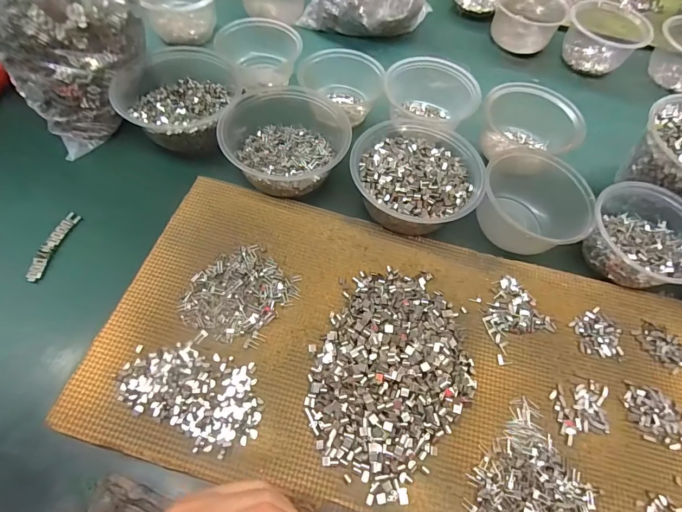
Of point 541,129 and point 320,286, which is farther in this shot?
point 541,129

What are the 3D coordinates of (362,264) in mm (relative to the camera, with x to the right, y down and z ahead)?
(22, 8, 383)

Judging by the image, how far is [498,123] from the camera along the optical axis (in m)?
0.507

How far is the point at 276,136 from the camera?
0.437m

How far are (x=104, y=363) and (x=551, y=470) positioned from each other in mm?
365

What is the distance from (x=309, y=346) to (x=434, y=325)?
11.3cm

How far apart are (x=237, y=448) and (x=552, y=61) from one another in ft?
2.178

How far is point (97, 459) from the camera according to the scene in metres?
0.285

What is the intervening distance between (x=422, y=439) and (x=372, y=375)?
2.43 inches

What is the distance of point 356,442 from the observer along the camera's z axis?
29.4 cm

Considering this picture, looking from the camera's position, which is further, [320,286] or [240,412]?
[320,286]

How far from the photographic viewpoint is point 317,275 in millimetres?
373

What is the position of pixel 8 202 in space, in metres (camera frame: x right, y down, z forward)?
(-0.325, -0.052, 0.372)

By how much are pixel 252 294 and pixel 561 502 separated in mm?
295

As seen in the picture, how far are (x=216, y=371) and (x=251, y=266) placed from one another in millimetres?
100

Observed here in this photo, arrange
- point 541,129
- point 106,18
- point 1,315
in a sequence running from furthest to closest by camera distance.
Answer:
point 541,129 → point 106,18 → point 1,315

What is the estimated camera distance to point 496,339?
1.147 ft

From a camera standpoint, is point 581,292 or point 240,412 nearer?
point 240,412

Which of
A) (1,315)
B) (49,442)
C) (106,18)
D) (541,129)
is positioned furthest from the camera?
(541,129)

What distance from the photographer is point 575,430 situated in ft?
1.032

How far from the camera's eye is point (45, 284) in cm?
35.6

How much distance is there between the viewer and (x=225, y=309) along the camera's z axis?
1.119 feet

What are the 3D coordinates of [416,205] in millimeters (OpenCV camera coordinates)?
(72, -48, 367)
